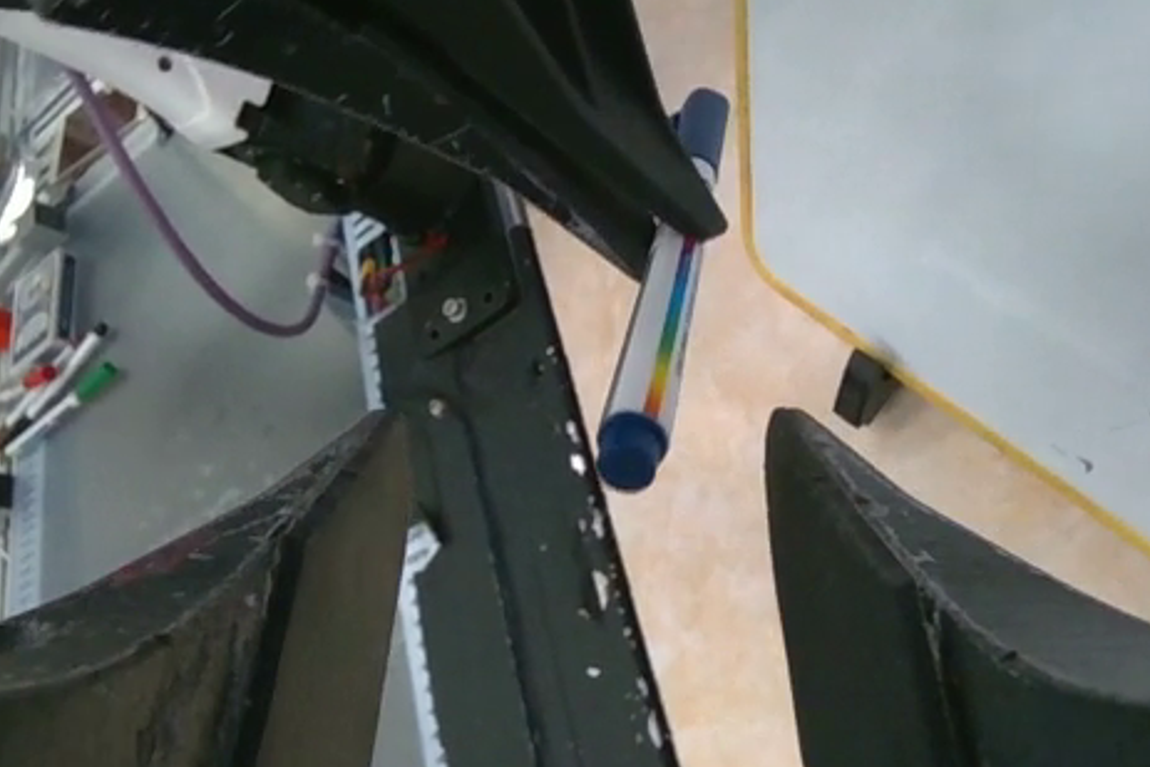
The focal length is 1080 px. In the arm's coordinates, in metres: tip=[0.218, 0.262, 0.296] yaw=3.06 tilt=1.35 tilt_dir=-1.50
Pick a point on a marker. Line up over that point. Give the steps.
Marker: at (656, 346)
Going straight down, the gripper lands at: (615, 439)
Error right in the image ≈ 0.000 m
Error up in the image ≈ 0.018 m
Image right, in the arm's axes = (cos(yaw), sin(yaw)) = (cos(3.06), sin(3.06)) = (-0.997, 0.082)
Image up, in the arm's axes = (-sin(yaw), cos(yaw)) = (-0.082, -0.997)
Move = error right × image right + error up × image up = 0.000 × (-0.997, 0.082) + 0.018 × (-0.082, -0.997) = (-0.001, -0.018) m
Target = tip + move = (0.218, 0.262) + (-0.001, -0.018) = (0.217, 0.244) m
Distance to move = √((-0.001)² + (-0.018)²) = 0.018 m
Already lined up (within 0.02 m)? 0.018 < 0.02, so yes
